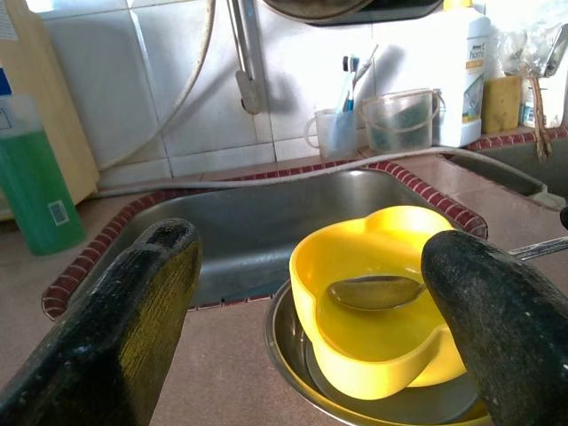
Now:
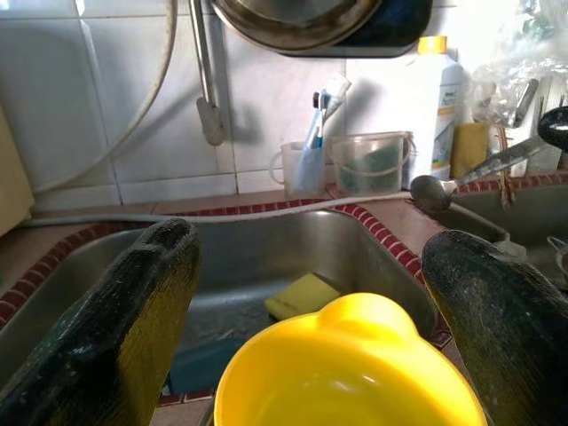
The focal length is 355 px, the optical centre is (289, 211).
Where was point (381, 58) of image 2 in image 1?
[407, 19]
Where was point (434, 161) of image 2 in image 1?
[464, 114]
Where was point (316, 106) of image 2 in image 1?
[346, 70]
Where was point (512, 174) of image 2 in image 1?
[547, 125]
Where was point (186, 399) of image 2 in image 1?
[249, 300]
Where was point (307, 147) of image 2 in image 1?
[339, 111]
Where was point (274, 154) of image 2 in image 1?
[308, 121]
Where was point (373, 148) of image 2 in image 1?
[402, 106]
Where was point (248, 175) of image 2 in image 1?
[284, 143]
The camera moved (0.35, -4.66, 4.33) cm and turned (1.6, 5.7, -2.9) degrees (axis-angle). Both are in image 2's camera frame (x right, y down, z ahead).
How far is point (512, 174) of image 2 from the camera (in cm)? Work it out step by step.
Match in image 1: (547, 125)
Lens distortion: small
Without the rotation = (547, 125) rotated by (-1.6, -5.7, 2.9) degrees = (499, 152)
Shift in y = 152 − 174 = -22 px
Pixels from centre = 152 − 211 = -59 px
Depth = (focal length × move down − pixels from centre × move ahead) / shift = (355 × (-4.66) − (-59) × 4.33) / (-22) = (-1654.3 − (-255.47)) / (-22) = -1398.83 / (-22) = 63.6 cm
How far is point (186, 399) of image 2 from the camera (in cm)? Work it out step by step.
Match in image 1: (249, 300)
Lens distortion: small
Without the rotation = (249, 300) rotated by (-1.6, -5.7, 2.9) degrees = (207, 309)
Shift in y = 309 − 399 = -90 px
Pixels from centre = 309 − 211 = 98 px
Depth = (focal length × move down − pixels from centre × move ahead) / shift = (355 × (-4.66) − 98 × 4.33) / (-90) = (-1654.3 − 424.34) / (-90) = -2078.64 / (-90) = 23.1 cm
